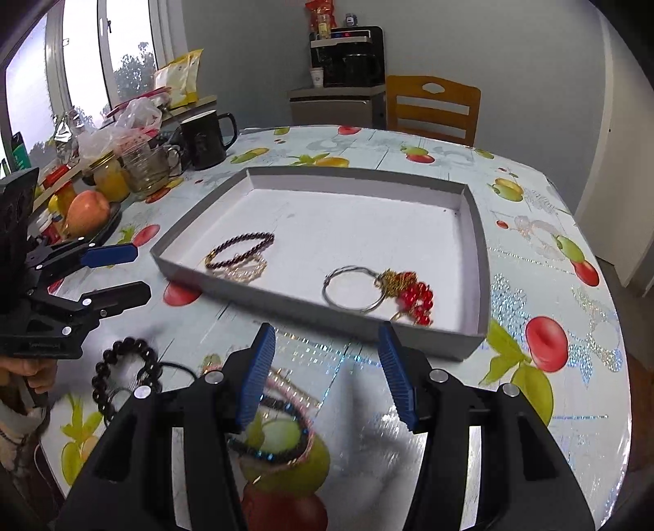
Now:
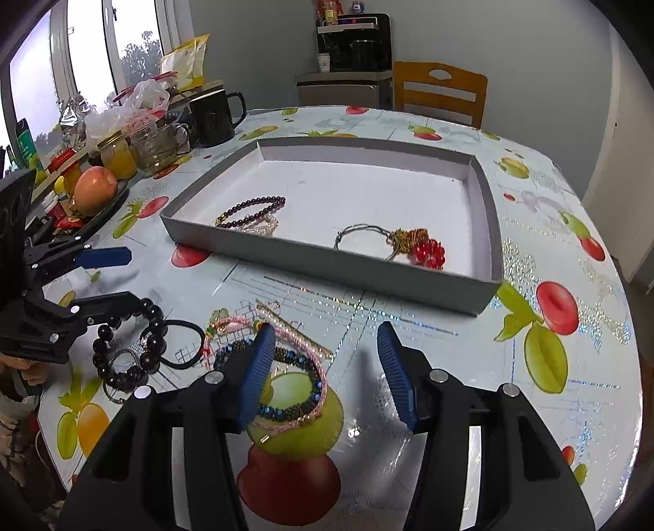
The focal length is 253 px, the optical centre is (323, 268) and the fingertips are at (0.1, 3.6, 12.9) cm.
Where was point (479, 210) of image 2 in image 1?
[470, 247]
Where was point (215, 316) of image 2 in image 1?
[207, 361]
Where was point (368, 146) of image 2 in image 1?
[359, 176]
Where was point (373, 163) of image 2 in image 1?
[364, 193]
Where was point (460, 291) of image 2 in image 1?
[446, 340]
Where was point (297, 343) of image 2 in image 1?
[285, 393]
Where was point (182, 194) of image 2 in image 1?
[170, 230]
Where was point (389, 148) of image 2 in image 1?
[380, 178]
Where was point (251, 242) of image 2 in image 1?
[239, 287]
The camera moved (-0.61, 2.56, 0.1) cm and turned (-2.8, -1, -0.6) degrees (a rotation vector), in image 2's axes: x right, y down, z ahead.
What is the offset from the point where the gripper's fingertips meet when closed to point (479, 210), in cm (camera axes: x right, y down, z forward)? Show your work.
In image 1: (470, 247)
Lens distortion: too large to triangulate
Depth ≈ 19.5 cm
Right of the camera ≈ 14.2 cm
Down from the camera ≈ -5.3 cm
From the fingertips = (right, down, depth) - fingertips = (14.2, -5.3, 19.5) - (0.1, 3.6, 12.9) = (14.1, -8.9, 6.6) cm
Would the fingertips close on that exact spot? no
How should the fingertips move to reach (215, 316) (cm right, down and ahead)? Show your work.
In image 1: (207, 361)
Lens distortion: too large to triangulate
Depth ≈ 17.0 cm
Right of the camera ≈ -7.9 cm
Down from the camera ≈ 3.5 cm
From the fingertips = (right, down, depth) - fingertips = (-7.9, 3.5, 17.0) - (0.1, 3.6, 12.9) = (-8.0, -0.1, 4.1) cm
Would the fingertips close on that exact spot? no
